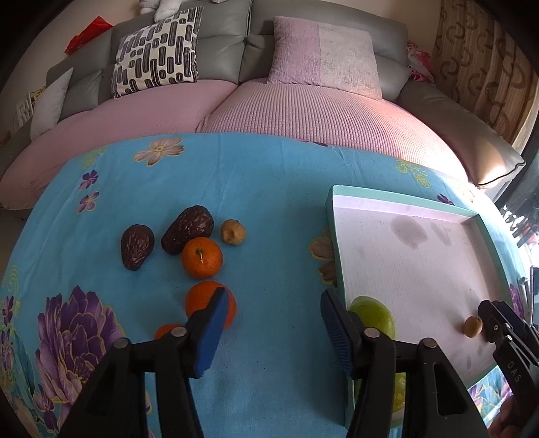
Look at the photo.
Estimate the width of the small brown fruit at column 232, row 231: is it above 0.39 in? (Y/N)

Y.

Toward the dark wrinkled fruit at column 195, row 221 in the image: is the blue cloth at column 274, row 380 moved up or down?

Up.

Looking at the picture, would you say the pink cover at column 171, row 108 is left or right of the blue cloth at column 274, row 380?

Left.

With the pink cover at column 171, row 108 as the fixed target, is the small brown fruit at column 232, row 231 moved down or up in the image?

Up.

